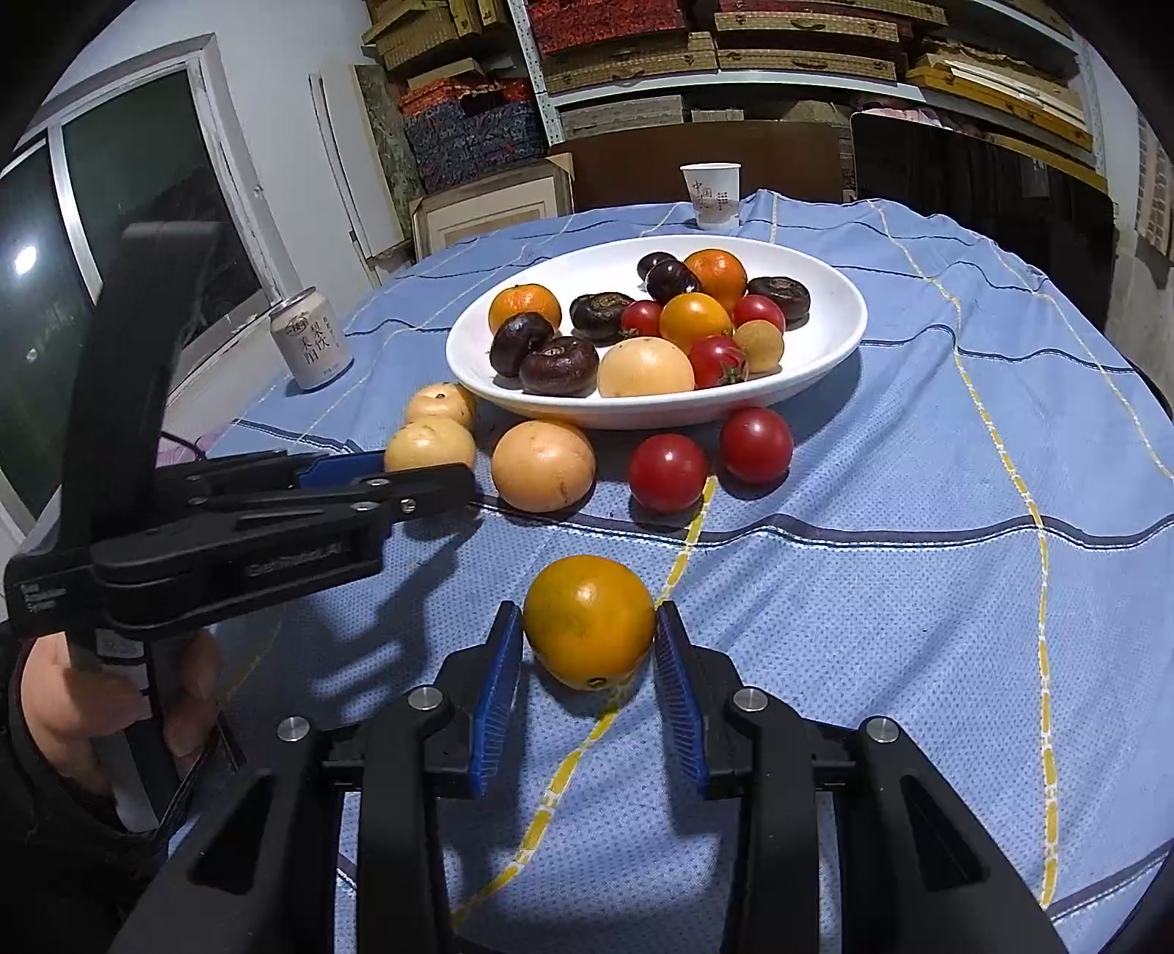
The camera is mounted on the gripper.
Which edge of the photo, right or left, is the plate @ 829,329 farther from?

left

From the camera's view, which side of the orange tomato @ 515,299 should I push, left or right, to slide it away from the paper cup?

right

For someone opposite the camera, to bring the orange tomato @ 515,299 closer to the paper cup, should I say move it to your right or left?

left

